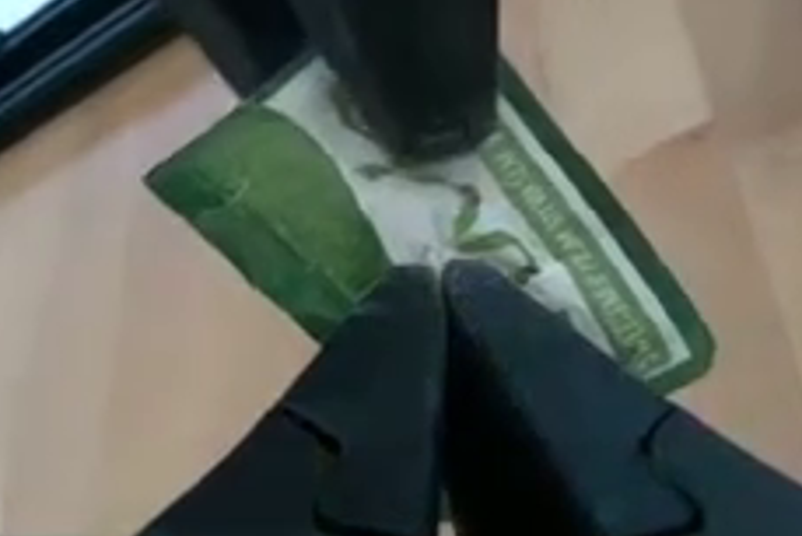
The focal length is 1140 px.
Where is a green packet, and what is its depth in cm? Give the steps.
Location: (323, 215)
Endpoints: (164, 163), (642, 237)
Span in pixels = √((642 - 164)² + (237 - 163)²) = 484 px
Actual span ≈ 5.0 cm
Distance from the camera = focal length × actual span / span in pixels = 1140 × 5.0 / 484 = 11.8 cm
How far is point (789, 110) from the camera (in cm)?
28.7
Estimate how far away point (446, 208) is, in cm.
11.5
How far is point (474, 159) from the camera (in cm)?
11.6
